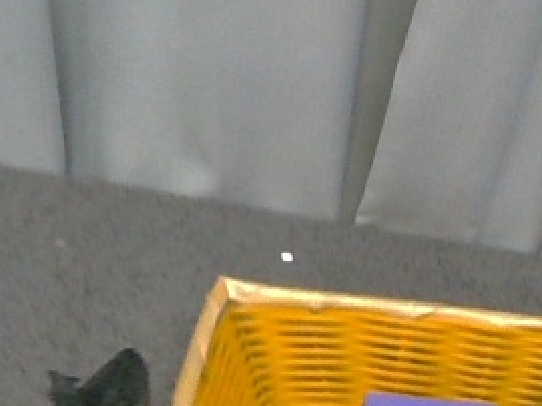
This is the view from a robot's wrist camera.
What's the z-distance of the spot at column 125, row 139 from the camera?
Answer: ~53.1 cm.
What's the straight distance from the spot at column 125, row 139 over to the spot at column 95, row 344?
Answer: ~15.4 cm.
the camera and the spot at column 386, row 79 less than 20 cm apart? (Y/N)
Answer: N.
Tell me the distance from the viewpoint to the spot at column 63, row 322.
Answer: ~44.1 cm.
